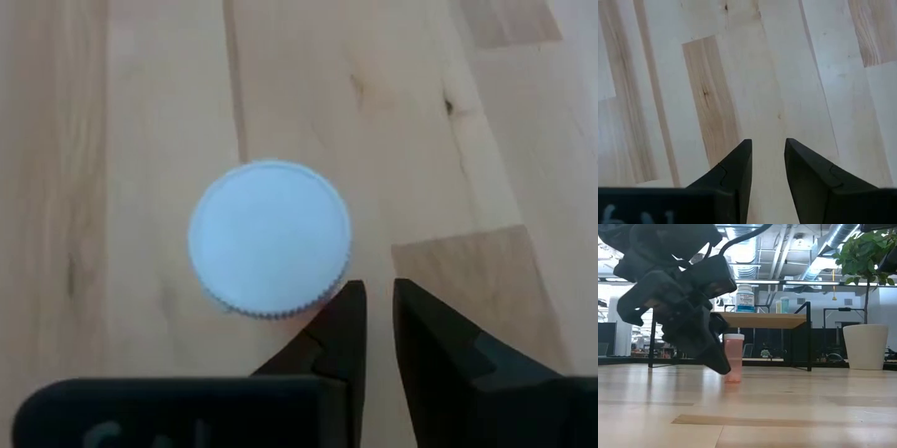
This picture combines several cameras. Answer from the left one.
Operator: Which has the larger depth value, point (148, 307) or point (436, 417)?
Robot: Point (148, 307).
Operator: Give me the range from the camera to point (384, 113).
Robot: About 14.5 cm.
Operator: How much distance lies between point (378, 297) and point (160, 245), point to point?
Robot: About 7.0 cm.
Operator: Find the depth of point (405, 231).
Robot: About 12.9 cm.
Operator: Quick check: how far is point (590, 365) from point (148, 307)?
Robot: About 13.4 cm.
